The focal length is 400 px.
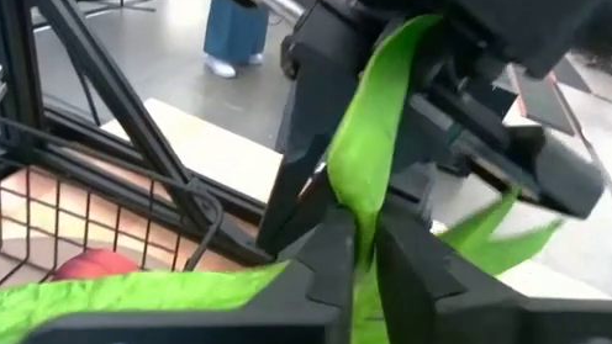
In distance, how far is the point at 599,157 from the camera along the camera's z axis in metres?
2.86

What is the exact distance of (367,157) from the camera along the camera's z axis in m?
0.11

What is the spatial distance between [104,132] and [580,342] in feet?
1.66

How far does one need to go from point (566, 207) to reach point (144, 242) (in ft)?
1.10

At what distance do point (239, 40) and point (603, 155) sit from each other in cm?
276.4

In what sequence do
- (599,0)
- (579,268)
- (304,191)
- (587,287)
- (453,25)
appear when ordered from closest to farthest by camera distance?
1. (599,0)
2. (453,25)
3. (304,191)
4. (587,287)
5. (579,268)

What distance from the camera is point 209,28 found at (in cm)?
229.1

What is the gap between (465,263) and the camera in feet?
0.24

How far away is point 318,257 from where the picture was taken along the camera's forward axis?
7.5 cm

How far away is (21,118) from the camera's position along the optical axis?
15.87 inches

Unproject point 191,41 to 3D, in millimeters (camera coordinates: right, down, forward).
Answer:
(-752, -868, 2650)

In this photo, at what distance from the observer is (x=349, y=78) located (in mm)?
136

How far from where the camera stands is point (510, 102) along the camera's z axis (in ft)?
6.07

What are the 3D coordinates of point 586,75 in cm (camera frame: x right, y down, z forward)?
(319.8, -109.6, 434.9)

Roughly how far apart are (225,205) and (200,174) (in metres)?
0.06

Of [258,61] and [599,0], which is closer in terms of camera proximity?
[599,0]

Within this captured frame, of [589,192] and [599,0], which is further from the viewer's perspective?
[589,192]

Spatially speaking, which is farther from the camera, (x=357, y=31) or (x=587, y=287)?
(x=587, y=287)

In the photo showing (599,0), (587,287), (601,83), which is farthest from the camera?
(601,83)

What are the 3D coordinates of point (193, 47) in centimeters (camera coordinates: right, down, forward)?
(-72.2, -80.3, 257.5)

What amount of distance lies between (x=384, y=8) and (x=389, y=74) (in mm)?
34

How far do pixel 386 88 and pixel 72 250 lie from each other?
35.8 cm

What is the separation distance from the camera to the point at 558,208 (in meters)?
0.15
